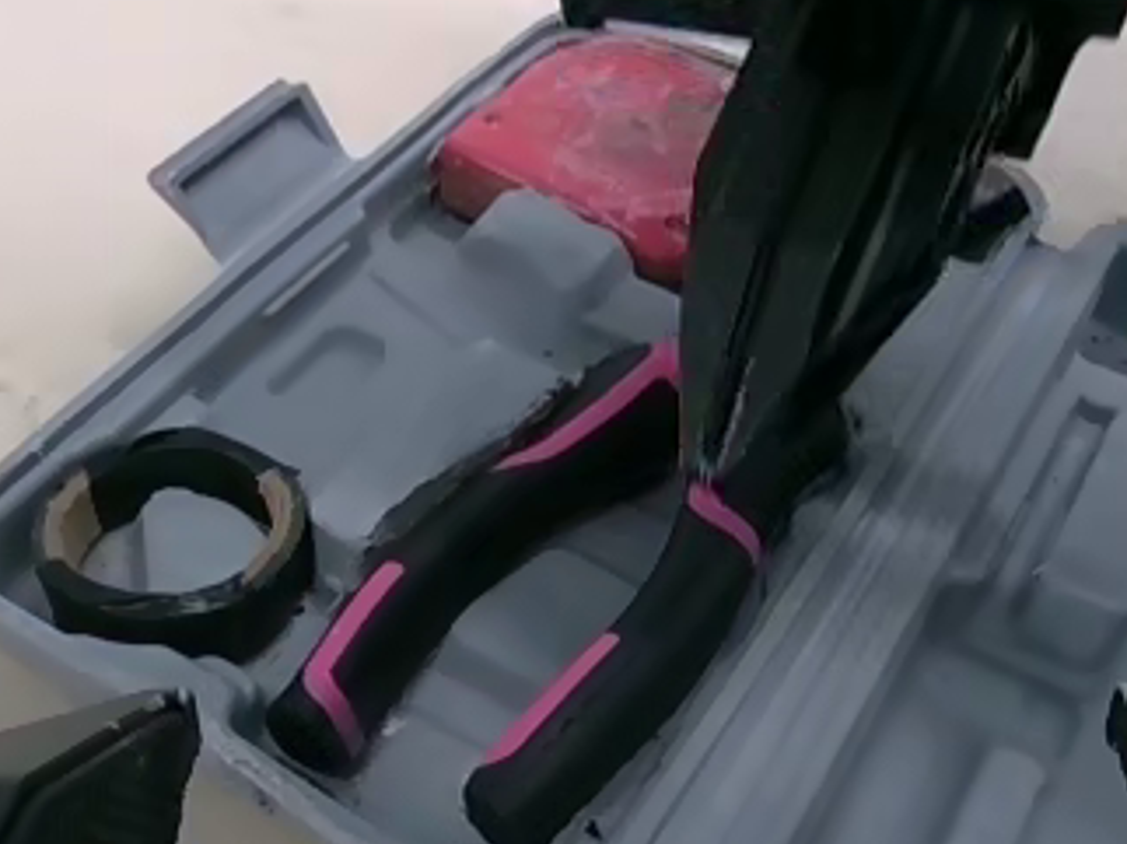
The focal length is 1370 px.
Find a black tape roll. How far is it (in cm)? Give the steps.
Pixel: (155, 593)
Edges: (39, 528), (314, 553)
Apparent size = sqrt((314 - 39)^2 + (553 - 528)^2) = 276 px
True size ≈ 4.3 cm
Distance from the camera = focal length * true size / apparent size = 1370 * 4.3 / 276 = 21.3 cm
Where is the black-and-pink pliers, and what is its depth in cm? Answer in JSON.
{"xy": [610, 702], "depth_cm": 18.7}
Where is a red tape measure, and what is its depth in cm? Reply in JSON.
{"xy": [593, 127], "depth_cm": 28.7}
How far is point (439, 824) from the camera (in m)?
0.190
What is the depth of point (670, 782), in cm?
18.9
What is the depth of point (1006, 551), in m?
0.221
